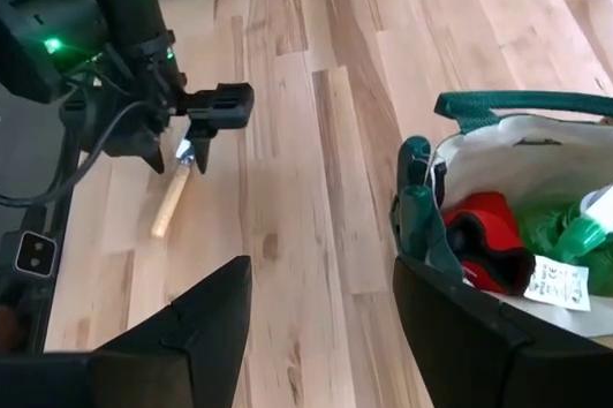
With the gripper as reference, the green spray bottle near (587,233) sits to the right.
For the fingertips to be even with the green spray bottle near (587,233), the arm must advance 0.068 metres.
